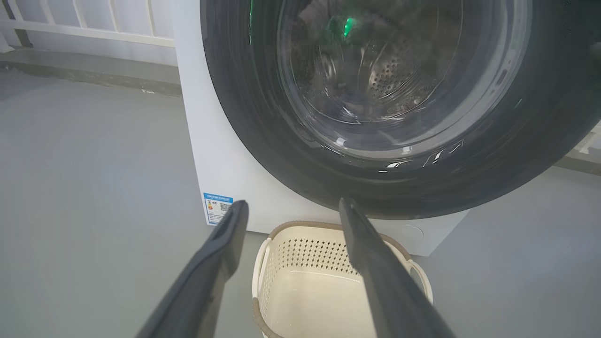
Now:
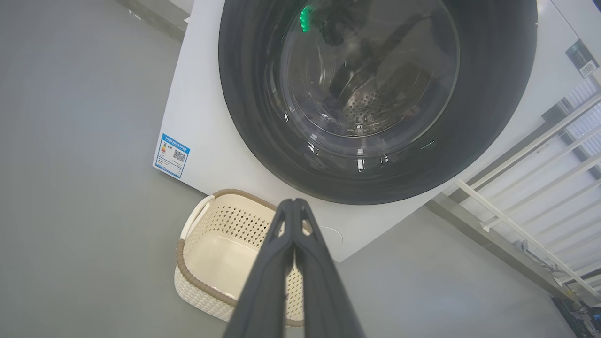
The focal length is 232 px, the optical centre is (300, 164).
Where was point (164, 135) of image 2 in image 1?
[205, 194]
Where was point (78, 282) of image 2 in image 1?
out of view
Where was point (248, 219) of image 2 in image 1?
[312, 246]
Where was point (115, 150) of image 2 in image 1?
[168, 222]
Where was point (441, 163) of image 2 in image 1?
[515, 105]
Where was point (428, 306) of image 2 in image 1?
[552, 267]
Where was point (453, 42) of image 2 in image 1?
out of view
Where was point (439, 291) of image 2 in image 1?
[559, 245]
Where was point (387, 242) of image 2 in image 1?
[474, 211]
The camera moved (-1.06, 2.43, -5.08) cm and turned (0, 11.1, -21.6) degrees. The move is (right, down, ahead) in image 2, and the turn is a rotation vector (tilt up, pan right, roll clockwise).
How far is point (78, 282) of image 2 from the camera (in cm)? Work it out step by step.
In image 1: out of view, so can't triangulate
Depth ≈ 33.3 cm
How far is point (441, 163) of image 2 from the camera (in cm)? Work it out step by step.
In image 1: (515, 105)
Lens distortion: too large to triangulate
Depth ≈ 41.1 cm
